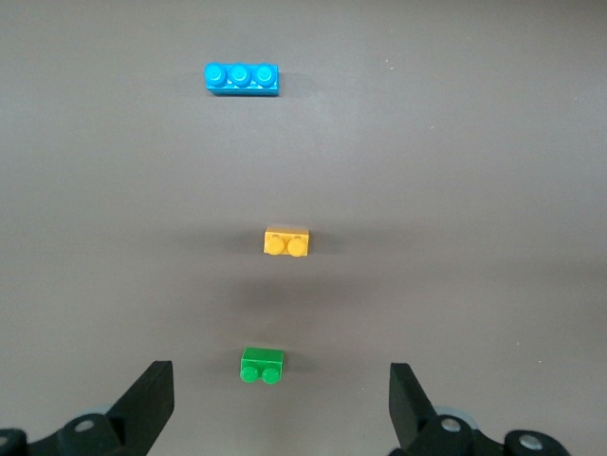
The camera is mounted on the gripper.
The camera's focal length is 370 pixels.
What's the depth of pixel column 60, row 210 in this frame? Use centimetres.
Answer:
54.3 cm.
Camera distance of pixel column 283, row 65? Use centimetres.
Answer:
51.2 cm.
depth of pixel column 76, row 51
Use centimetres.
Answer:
50.1 cm.
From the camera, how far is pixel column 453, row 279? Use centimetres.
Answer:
58.1 cm.
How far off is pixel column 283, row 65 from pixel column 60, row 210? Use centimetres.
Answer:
39.1 cm.
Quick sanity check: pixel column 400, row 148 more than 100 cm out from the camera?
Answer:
No.
